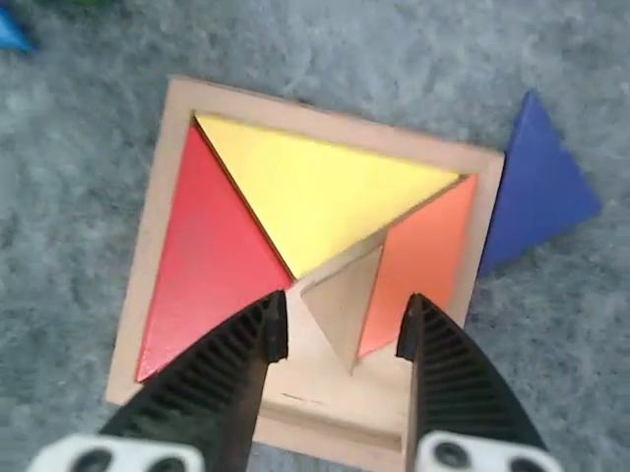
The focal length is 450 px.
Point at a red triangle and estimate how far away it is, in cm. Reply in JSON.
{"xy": [207, 260], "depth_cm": 16.4}
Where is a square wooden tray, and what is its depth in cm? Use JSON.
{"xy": [176, 119], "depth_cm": 16.4}
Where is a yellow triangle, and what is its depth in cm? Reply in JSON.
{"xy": [315, 187], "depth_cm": 16.0}
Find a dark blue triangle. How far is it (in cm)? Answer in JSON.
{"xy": [536, 192], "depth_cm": 15.6}
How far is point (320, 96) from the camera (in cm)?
16.7
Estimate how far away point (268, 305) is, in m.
0.119
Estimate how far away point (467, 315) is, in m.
0.167
